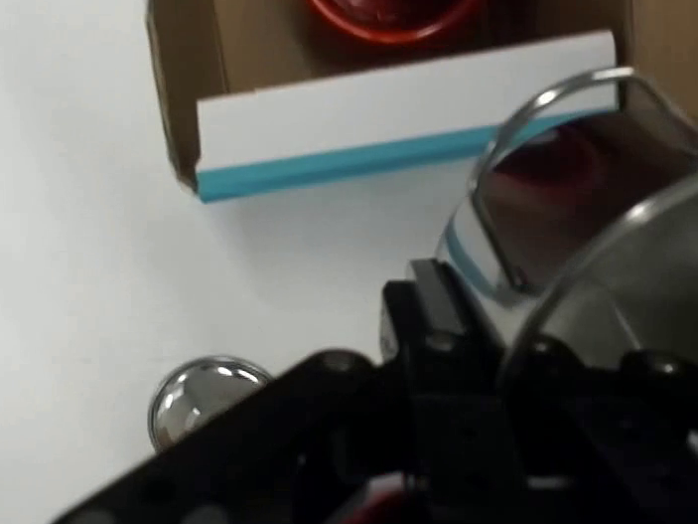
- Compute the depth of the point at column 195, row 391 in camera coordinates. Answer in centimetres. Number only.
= 45.2
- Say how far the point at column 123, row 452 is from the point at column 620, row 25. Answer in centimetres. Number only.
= 38.6
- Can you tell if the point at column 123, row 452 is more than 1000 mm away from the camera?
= no
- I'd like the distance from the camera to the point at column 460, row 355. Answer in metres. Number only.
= 0.128
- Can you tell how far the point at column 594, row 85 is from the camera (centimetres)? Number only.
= 19.3
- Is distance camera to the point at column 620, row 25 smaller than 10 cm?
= no
